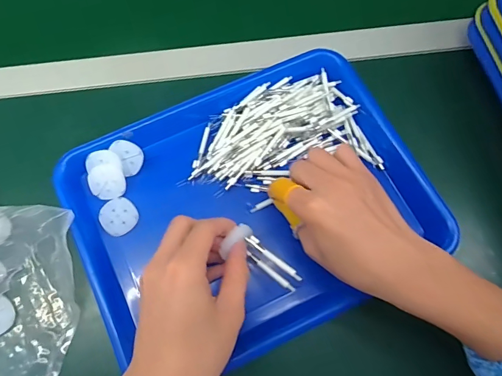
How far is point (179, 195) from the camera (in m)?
0.354
